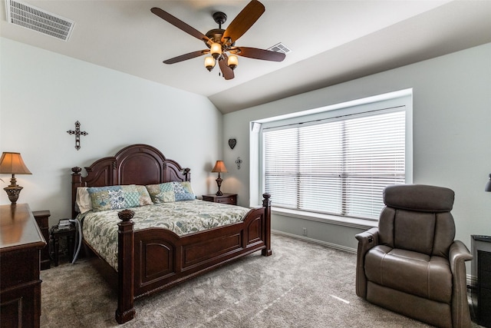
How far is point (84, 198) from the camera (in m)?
3.295
